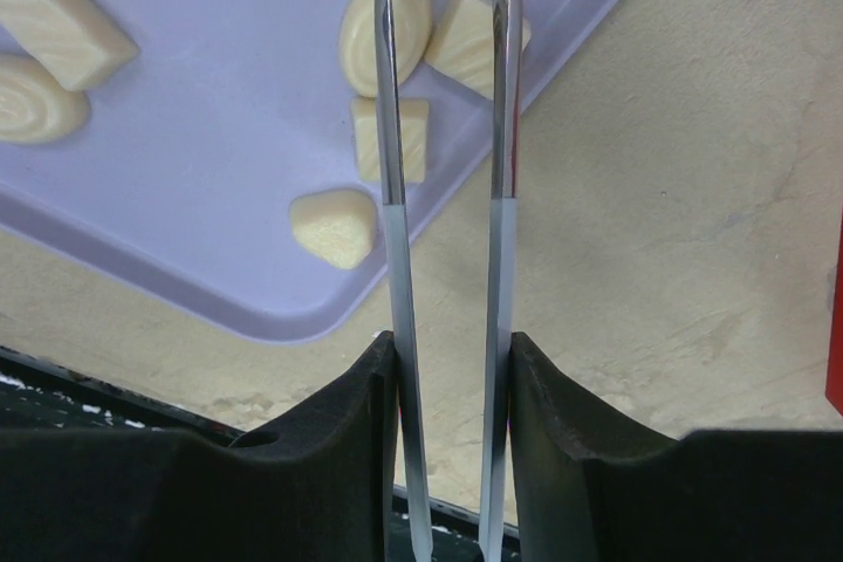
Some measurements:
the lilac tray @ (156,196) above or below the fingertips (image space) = Above.
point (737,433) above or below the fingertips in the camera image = Below.
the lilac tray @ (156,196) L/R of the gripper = Left.
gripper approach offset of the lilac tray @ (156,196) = 0.062 meters.
